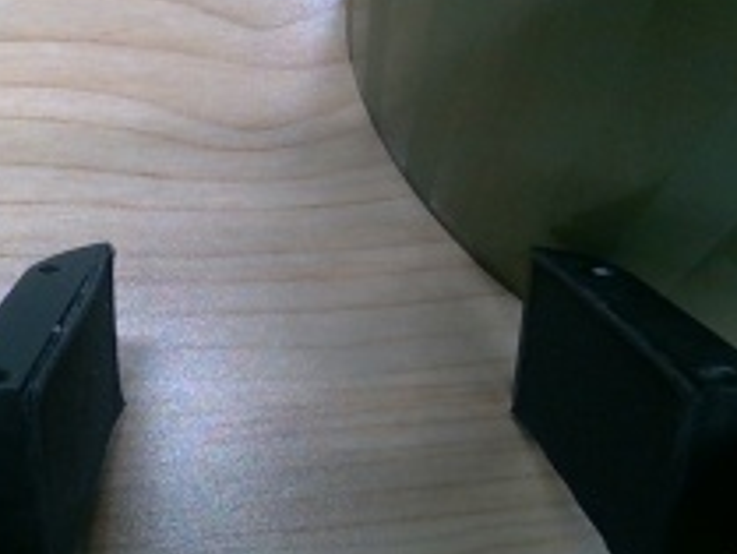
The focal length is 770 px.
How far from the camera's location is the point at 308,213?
0.125m

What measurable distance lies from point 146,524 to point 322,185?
6.1 centimetres

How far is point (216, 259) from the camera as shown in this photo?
0.389ft

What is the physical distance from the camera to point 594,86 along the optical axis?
0.254 ft

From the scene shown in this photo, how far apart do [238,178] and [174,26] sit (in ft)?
0.125

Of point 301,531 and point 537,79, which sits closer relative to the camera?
point 537,79

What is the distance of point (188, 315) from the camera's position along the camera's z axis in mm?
113

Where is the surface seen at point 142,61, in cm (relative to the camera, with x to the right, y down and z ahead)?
(-4.2, -4.0, 13.7)

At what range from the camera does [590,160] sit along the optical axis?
8.4 cm

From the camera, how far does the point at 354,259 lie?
0.122 meters

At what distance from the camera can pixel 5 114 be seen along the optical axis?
0.415 ft

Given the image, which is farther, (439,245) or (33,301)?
(439,245)

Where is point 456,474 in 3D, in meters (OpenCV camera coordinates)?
(0.012, 0.027, 0.108)

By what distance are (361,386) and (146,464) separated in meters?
0.032

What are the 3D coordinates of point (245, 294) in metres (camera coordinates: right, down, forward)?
(-0.019, 0.003, 0.116)

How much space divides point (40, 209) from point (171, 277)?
25 mm

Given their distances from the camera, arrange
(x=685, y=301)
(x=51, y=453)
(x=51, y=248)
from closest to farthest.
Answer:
(x=51, y=453) < (x=685, y=301) < (x=51, y=248)

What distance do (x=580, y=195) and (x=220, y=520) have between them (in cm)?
6.0

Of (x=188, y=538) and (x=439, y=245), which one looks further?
(x=439, y=245)

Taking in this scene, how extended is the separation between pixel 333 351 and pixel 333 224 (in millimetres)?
22

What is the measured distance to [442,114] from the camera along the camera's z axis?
0.317 ft

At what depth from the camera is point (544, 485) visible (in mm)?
110

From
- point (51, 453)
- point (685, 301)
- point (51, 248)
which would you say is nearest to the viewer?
point (51, 453)
